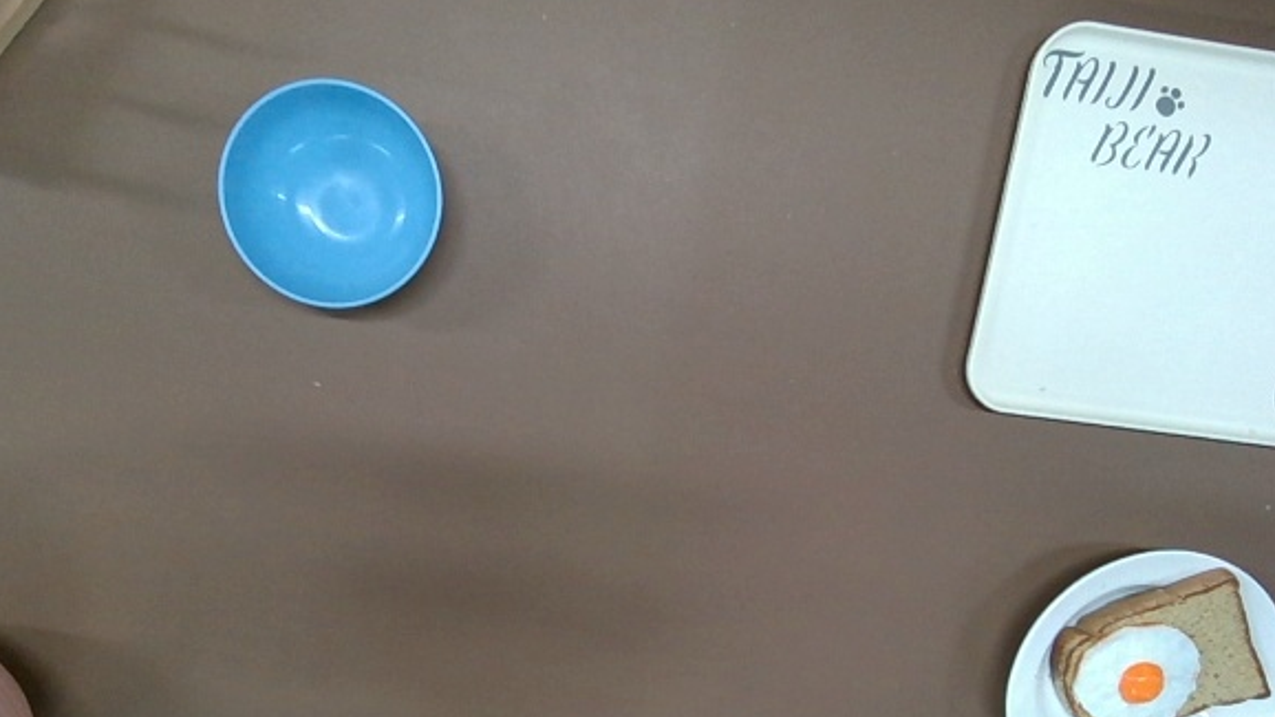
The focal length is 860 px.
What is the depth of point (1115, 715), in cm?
63.9
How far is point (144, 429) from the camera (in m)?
0.594
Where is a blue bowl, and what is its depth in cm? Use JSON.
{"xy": [331, 195], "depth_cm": 55.2}
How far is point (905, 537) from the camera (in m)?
0.642
